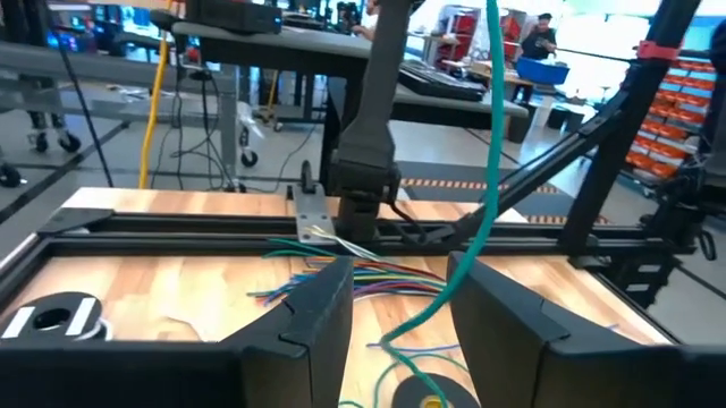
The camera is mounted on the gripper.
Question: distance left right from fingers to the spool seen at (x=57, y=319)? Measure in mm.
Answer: Left: 271 mm.

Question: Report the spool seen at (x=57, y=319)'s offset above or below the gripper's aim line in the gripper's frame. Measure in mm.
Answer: Down: 138 mm.

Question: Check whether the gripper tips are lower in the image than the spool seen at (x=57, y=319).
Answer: No.

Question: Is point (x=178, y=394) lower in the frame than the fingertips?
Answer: Yes.

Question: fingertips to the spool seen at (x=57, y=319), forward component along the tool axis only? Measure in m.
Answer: 0.158 m.

